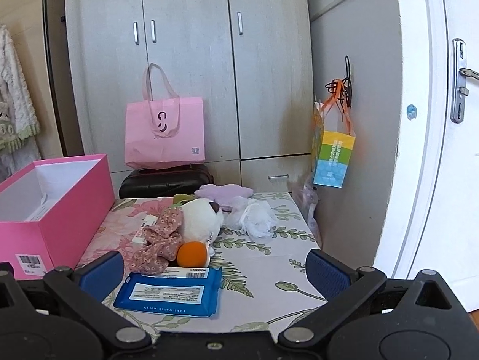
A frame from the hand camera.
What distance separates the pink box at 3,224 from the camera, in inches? It's roughly 12.2 in from the lens.
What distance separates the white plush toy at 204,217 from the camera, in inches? It's roughly 16.0 in from the lens.
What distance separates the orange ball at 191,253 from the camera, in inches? It's roughly 14.5 in from the lens.
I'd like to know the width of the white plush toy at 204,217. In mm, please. Roughly 59 mm.
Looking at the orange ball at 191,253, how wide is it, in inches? Around 1.6 in, I'd say.
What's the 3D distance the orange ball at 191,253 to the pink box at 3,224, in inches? Roughly 10.6 in.
